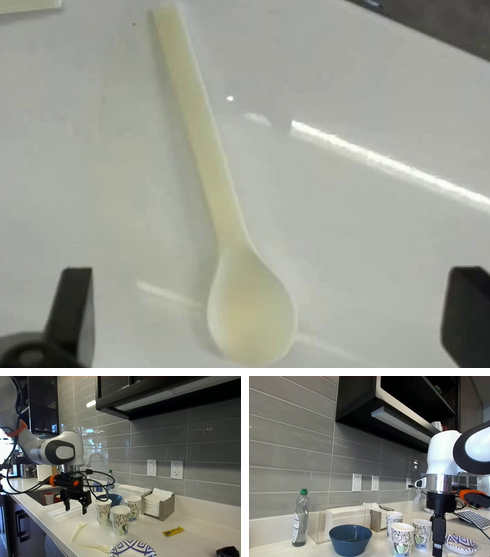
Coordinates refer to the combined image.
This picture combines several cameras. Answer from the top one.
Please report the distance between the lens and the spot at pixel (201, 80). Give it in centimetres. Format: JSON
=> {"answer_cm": 24.4}
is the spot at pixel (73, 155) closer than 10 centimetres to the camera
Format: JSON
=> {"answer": false}
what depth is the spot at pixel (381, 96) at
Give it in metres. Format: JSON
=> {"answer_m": 0.257}
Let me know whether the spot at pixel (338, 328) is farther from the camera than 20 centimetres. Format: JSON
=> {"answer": true}
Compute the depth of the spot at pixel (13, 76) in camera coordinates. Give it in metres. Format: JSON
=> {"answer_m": 0.232}
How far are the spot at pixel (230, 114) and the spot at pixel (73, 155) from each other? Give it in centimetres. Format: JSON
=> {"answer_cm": 6.1}
